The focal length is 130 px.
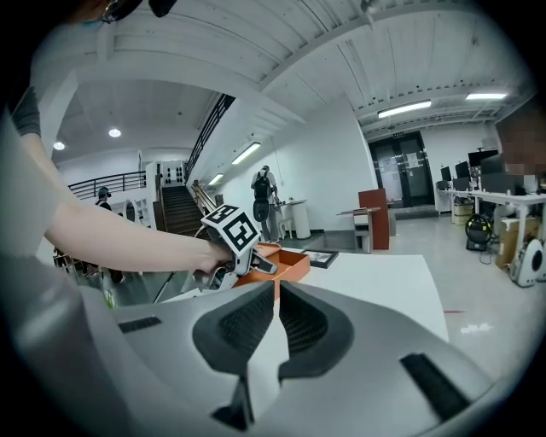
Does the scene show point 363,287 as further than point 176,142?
No

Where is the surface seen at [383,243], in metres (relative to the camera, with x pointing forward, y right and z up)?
(1.791, 1.843, -0.430)

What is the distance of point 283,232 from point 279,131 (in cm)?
257.3

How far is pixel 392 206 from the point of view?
3191 mm

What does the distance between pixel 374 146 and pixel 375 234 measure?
11.639 feet

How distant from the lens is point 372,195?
1.829 m

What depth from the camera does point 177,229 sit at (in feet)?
10.062

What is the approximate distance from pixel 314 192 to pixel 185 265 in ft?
9.076

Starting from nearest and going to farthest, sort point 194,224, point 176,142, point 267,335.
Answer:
point 267,335, point 194,224, point 176,142

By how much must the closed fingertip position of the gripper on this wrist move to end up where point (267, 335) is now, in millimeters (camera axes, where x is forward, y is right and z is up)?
(78, -7, -156)

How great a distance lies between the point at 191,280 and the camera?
703mm

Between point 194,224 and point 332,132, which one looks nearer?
point 332,132

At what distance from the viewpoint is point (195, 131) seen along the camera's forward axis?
5.912 m

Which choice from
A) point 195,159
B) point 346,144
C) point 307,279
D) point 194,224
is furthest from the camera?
point 195,159

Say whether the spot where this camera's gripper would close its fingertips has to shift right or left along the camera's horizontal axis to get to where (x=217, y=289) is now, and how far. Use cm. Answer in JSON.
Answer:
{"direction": "left", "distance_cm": 9.8}

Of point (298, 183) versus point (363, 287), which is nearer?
point (363, 287)

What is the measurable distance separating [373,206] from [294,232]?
1750mm

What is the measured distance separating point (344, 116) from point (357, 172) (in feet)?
3.792

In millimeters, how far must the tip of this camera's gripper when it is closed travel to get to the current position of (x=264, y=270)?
183

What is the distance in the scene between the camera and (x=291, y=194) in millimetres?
3093

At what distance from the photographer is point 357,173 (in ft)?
6.675

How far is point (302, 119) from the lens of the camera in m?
2.306

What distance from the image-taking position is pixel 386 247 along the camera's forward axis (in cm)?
175.3

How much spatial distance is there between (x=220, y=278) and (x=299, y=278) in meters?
0.221

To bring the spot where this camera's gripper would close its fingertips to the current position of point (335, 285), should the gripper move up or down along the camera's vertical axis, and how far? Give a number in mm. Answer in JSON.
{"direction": "down", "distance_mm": 121}

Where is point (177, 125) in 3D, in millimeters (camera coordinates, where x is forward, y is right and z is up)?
(4810, -4987, 4799)

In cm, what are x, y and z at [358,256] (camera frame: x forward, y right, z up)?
(41.0, 30.4, -13.8)
